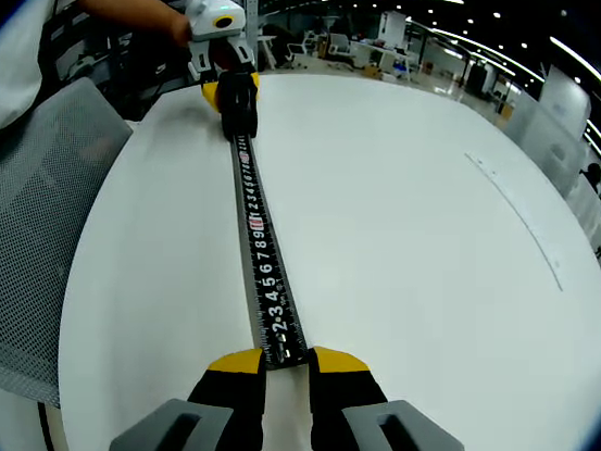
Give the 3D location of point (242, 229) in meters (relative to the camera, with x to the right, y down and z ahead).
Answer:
(-0.045, 0.003, 0.175)

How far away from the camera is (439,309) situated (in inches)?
5.41

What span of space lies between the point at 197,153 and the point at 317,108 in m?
0.228

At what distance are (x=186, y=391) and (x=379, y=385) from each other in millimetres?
114

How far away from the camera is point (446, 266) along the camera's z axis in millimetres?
162

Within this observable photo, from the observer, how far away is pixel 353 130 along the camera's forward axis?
31.4cm

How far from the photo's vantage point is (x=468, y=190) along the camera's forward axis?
0.240 m

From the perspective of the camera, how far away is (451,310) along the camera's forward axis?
13.7cm

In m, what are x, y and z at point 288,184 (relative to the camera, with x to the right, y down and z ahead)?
(-0.011, -0.040, 0.222)

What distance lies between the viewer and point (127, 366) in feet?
0.315

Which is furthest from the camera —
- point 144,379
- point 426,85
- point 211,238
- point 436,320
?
point 426,85

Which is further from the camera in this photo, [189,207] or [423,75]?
[423,75]

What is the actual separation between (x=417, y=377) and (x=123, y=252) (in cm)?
24.4

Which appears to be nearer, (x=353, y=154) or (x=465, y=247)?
(x=465, y=247)

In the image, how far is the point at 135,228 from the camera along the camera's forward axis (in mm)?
174

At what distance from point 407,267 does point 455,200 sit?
0.437ft

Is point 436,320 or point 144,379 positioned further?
point 436,320

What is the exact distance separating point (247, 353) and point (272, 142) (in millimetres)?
249

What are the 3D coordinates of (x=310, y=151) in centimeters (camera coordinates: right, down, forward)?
(1.2, -8.9, 26.7)

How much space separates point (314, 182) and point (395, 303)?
0.138 meters

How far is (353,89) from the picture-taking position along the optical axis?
48.1cm

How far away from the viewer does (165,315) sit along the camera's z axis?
0.407 ft

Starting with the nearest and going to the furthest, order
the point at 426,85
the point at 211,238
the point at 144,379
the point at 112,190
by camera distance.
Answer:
1. the point at 144,379
2. the point at 211,238
3. the point at 112,190
4. the point at 426,85
